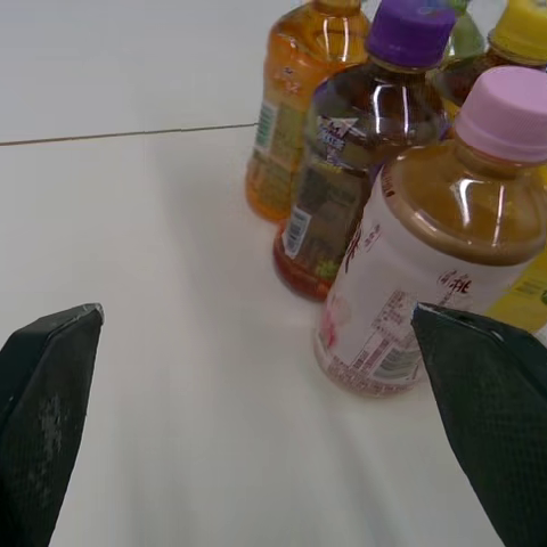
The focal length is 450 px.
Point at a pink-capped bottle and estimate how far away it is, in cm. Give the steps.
Position in the image: (434, 250)
Opposite edges: (385, 166), (509, 290)
Span in pixels = √((509 - 385)² + (290 - 166)²) = 175 px
Actual span ≈ 6.2 cm
Distance = focal length · actual span / span in pixels = 450 · 6.2 / 175 = 15.9 cm
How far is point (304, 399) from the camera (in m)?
0.231
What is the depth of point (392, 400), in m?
0.235
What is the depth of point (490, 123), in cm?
12.7
